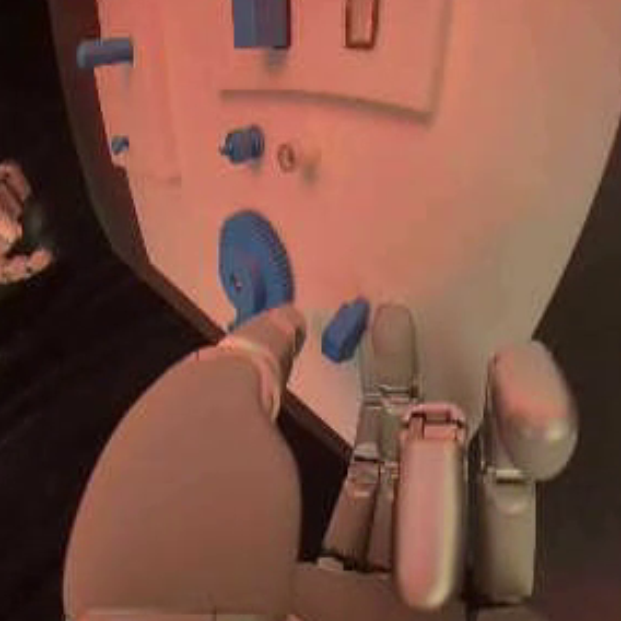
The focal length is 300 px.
more distant of the spot at <162, 211> / the spot at <197, 217>:
spot at <162, 211>
distance the spot at <213, 162> to the spot at <197, 217> (inches):
2.0
range the spot at <162, 211> to the spot at <193, 235> (inches):
2.2
dist the spot at <442, 346> to the spot at <560, 315> (inches):
2.0
closer to camera (the spot at <193, 235> vs the spot at <560, 315>):
spot at <560, 315>
the spot at <213, 162> camera depth (inches):
6.9
lens-to-spot at <488, 143> distance (inches):
3.0
the spot at <442, 346> camera distance (inches):
4.7
